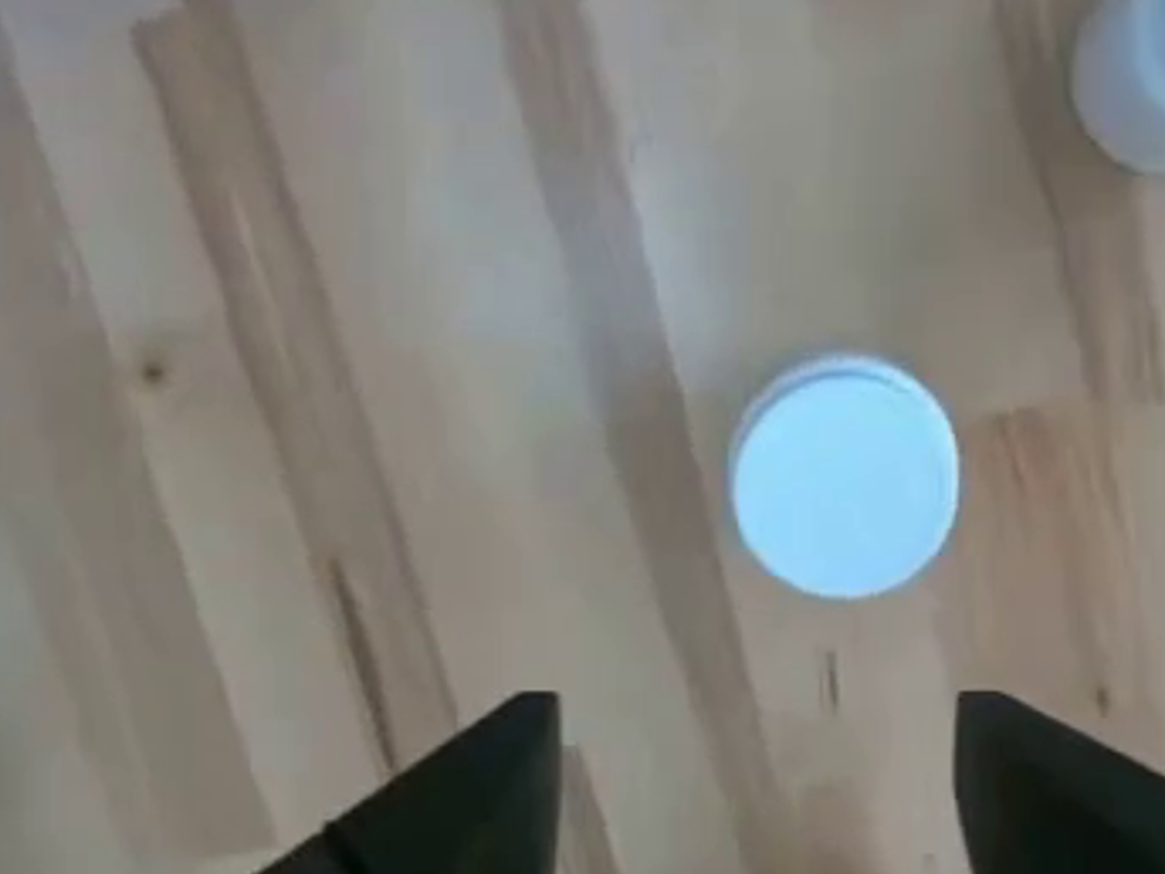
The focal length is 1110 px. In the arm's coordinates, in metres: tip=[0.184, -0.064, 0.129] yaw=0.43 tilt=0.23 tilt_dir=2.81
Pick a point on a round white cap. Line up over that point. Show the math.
Round white cap: at (844, 462)
Spot straight below the gripper: (814, 593)
Gap right in the image ≈ 0.004 m
Gap up in the image ≈ 0.021 m
Image right, in the arm's axes = (cos(yaw), sin(yaw)) = (cos(0.43), sin(0.43)) = (0.909, 0.417)
Image up, in the arm's axes = (-sin(yaw), cos(yaw)) = (-0.417, 0.909)
Move = gap right * image right + gap up * image up = 0.004 * (0.909, 0.417) + 0.021 * (-0.417, 0.909) = (-0.005, 0.021) m
New position = tip + move = (0.184, -0.064) + (-0.005, 0.021) = (0.179, -0.043) m
Length of the move = sqrt((-0.005)^2 + 0.021^2) = 0.022 m
Lined up to begin with (within 0.02 m)? 0.022 >= 0.02, so no
